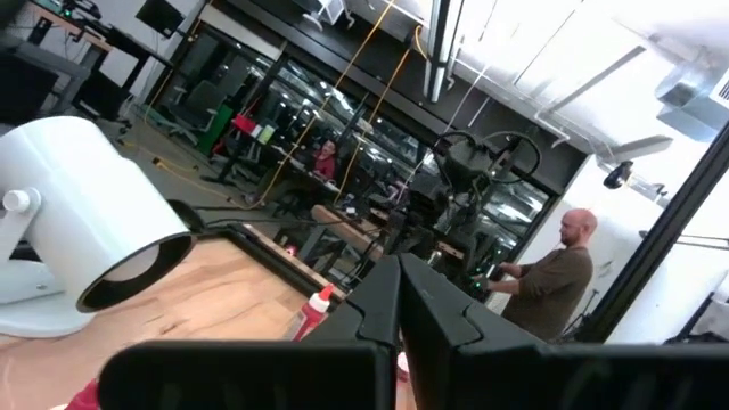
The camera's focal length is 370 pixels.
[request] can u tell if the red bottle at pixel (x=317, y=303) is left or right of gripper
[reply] Left
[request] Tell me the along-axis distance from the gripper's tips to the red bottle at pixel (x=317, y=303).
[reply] 13.7 inches
